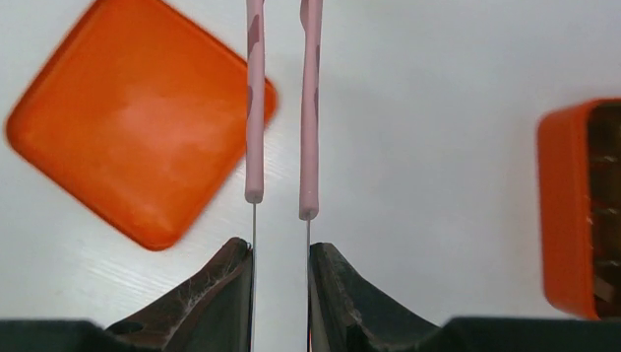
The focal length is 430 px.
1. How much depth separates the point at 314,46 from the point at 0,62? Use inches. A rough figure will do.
About 8 inches.
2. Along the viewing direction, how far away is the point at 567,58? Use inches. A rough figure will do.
About 16 inches.
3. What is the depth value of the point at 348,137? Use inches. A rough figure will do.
About 15 inches.
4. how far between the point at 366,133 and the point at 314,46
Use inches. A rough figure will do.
About 9 inches.
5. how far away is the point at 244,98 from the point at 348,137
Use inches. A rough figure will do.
About 4 inches.
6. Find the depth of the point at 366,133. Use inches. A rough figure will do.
About 15 inches.
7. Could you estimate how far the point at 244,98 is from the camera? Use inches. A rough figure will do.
About 15 inches.
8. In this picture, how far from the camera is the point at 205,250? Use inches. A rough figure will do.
About 15 inches.
